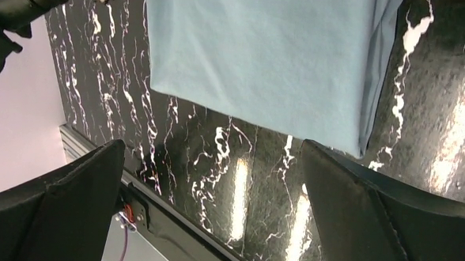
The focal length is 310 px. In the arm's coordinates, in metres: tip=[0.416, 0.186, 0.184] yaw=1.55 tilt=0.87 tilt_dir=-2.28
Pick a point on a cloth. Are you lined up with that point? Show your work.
Cloth: at (272, 17)
Spot straight below the gripper: (335, 81)
Gap right in the picture ≈ -0.057 m
Gap up in the picture ≈ 0.048 m
Picture right, in the arm's axes = (cos(yaw), sin(yaw)) = (cos(1.55), sin(1.55)) = (0.021, 1.000)
Picture up, in the arm's axes = (-sin(yaw), cos(yaw)) = (-1.000, 0.021)
Move = gap right · picture right + gap up · picture up = -0.057 · (0.021, 1.000) + 0.048 · (-1.000, 0.021) = (-0.049, -0.056) m
Goal = tip + move = (0.416, 0.186) + (-0.049, -0.056) = (0.367, 0.130) m
Distance to move = √((-0.049)² + (-0.056)²) = 0.074 m
Lined up (within 0.02 m)? 0.074 ≥ 0.02, so no
